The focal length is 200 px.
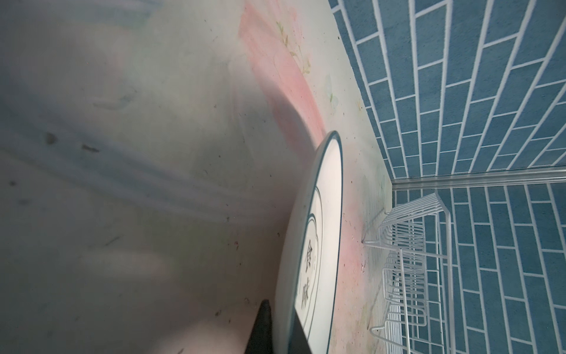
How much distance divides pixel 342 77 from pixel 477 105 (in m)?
0.33

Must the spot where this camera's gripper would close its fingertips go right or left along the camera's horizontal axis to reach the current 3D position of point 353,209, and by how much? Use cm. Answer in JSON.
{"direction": "right", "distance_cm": 12.6}

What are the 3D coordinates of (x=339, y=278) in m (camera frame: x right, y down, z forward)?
(0.082, 0.100, 0.251)

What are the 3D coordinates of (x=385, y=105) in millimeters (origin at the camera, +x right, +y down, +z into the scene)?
(246, -182, 442)

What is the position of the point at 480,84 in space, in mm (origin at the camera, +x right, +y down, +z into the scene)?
(375, -186, 363)

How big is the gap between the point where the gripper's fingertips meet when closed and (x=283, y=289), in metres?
0.03

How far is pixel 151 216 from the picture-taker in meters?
0.08

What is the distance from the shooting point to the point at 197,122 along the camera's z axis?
0.327 feet

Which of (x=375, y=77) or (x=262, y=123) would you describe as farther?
(x=375, y=77)

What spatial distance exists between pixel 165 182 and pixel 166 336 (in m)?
0.06

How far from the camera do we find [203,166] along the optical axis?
0.333 feet

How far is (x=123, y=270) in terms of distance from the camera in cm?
7.3

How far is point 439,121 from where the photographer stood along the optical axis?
45.6 cm

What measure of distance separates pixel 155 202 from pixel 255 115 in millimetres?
82

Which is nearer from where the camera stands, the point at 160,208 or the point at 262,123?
the point at 160,208

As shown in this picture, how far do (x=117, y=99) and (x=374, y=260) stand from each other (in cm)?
46.8

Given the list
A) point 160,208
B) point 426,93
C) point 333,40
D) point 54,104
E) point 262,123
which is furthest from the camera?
point 426,93

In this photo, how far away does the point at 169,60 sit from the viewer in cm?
9.0

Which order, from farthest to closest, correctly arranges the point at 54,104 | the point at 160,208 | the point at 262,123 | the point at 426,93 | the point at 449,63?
the point at 426,93
the point at 449,63
the point at 262,123
the point at 160,208
the point at 54,104

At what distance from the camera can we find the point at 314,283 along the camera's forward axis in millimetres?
180

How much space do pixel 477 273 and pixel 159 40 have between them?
84.2 cm

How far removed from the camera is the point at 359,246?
335mm

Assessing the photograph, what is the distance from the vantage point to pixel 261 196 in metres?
0.14

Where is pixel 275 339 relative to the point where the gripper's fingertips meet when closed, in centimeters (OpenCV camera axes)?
(0.1, -0.5, -2.7)

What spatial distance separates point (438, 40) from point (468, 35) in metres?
0.04

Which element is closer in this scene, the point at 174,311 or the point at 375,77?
the point at 174,311

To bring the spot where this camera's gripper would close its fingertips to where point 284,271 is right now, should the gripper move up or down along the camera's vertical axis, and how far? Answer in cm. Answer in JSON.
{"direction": "up", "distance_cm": 2.4}
